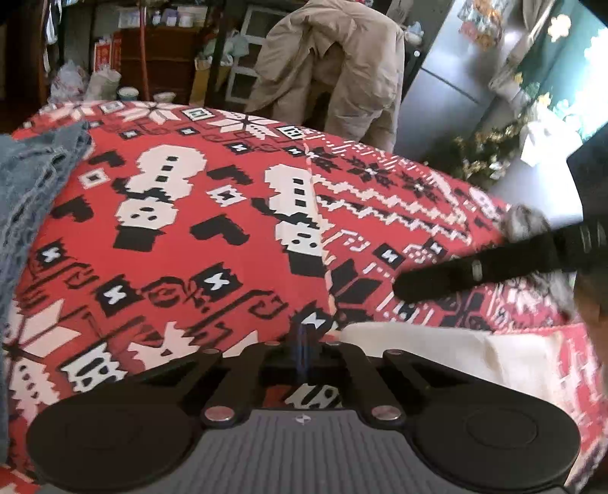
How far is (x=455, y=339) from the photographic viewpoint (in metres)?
0.17

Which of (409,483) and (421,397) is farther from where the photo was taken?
(421,397)

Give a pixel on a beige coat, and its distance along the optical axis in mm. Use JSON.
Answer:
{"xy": [334, 64], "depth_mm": 774}

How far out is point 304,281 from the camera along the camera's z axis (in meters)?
0.20

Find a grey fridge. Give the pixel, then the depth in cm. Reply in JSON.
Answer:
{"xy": [456, 68], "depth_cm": 102.8}

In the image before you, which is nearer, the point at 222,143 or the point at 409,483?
the point at 409,483

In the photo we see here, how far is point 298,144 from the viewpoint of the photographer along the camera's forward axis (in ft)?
1.10

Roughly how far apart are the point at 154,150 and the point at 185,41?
1386mm

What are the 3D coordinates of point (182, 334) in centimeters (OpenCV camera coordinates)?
(-7.0, 4.0, 14.9)

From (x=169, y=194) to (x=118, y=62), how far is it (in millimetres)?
1652

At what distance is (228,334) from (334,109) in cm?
93.1

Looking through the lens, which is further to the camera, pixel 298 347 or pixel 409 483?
pixel 298 347

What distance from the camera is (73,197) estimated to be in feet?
0.58

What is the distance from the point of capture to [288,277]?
200 mm

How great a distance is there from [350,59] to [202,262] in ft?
2.81

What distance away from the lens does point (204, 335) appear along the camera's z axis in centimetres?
15.4

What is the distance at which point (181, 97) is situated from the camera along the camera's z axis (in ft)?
4.17

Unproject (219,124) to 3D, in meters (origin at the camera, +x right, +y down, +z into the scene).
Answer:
(-0.106, -0.176, 0.311)

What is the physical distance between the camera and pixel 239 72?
136.5cm

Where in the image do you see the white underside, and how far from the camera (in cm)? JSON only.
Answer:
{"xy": [436, 342], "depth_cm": 16.2}
